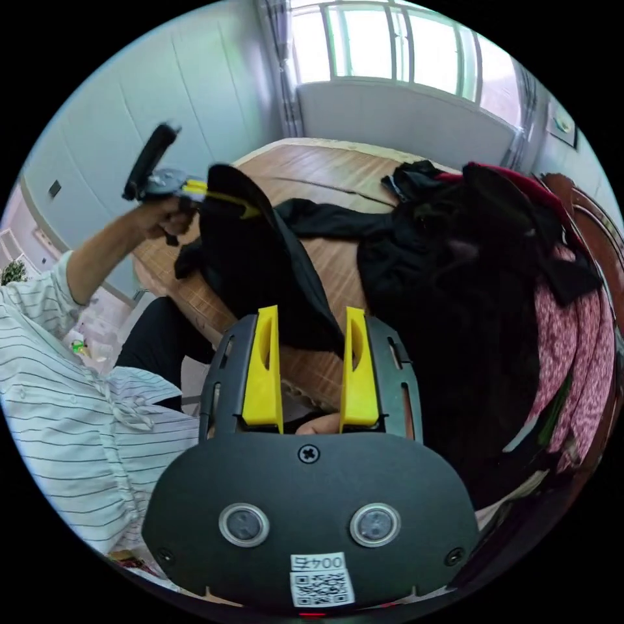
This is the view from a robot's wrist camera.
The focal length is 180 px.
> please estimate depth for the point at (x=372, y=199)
63.1 cm
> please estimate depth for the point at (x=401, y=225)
53.1 cm
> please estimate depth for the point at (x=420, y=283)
32.6 cm
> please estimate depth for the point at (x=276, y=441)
4.7 cm
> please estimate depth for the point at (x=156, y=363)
41.9 cm
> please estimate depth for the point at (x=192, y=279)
53.9 cm
